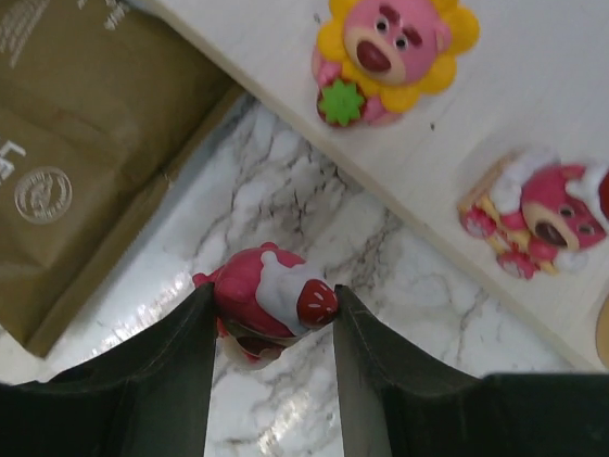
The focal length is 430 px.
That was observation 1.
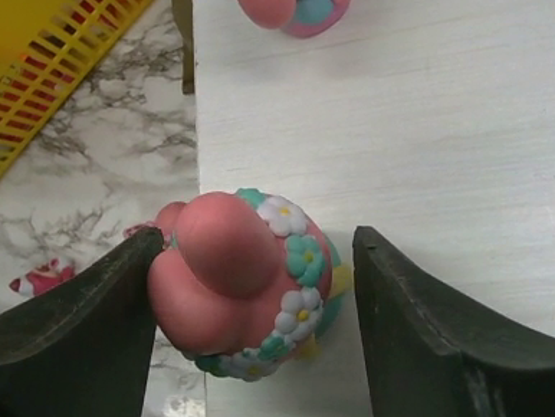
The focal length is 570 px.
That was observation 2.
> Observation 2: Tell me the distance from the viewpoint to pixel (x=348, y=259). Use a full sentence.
Pixel (x=348, y=259) has a depth from the camera of 17.0 cm.
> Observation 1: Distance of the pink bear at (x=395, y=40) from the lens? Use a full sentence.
From where the picture was taken, the pink bear at (x=395, y=40) is about 15.5 cm away.
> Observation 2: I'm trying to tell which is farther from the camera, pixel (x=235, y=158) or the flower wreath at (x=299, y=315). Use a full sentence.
Of pixel (x=235, y=158) and the flower wreath at (x=299, y=315), the one with the larger depth is pixel (x=235, y=158).
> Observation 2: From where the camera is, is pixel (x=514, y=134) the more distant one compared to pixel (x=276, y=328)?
Yep.
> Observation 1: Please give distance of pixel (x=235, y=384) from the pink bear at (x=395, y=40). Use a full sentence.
From pixel (x=235, y=384) to the pink bear at (x=395, y=40) it is 19.6 cm.
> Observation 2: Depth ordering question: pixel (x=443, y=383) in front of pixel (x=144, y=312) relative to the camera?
Yep.
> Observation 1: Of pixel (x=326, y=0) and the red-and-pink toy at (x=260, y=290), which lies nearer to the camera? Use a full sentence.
Between pixel (x=326, y=0) and the red-and-pink toy at (x=260, y=290), the one closer to the camera is the red-and-pink toy at (x=260, y=290).
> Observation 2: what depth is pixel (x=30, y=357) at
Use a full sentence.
The camera is separated from pixel (x=30, y=357) by 7.2 cm.
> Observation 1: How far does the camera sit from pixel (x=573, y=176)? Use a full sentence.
Pixel (x=573, y=176) has a depth from the camera of 15.7 cm.
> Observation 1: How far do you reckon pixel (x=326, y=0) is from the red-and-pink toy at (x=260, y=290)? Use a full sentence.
A string stretched from pixel (x=326, y=0) to the red-and-pink toy at (x=260, y=290) would measure 14.9 cm.
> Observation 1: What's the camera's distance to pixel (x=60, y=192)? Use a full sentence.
The distance between the lens and pixel (x=60, y=192) is 19.2 cm.
